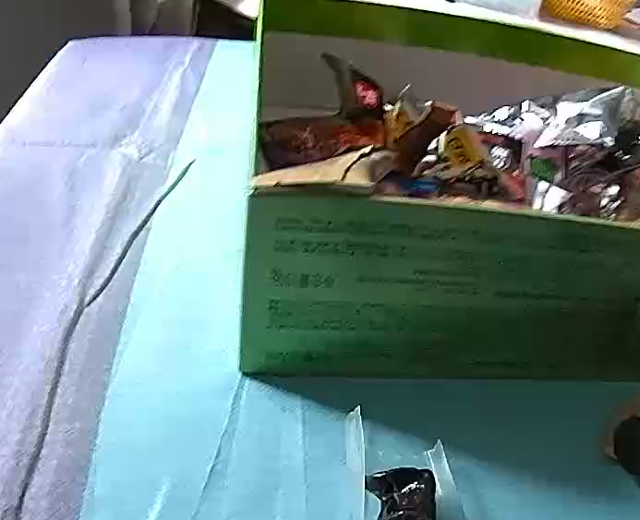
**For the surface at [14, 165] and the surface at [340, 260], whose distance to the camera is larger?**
The surface at [14, 165].

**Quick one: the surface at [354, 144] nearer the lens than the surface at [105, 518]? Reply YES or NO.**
NO.

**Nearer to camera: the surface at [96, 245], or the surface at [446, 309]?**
The surface at [446, 309].

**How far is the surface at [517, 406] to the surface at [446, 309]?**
Approximately 4.6 centimetres.

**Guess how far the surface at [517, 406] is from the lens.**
Approximately 22.5 centimetres.

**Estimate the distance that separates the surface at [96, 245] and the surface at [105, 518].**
Approximately 12.7 centimetres.

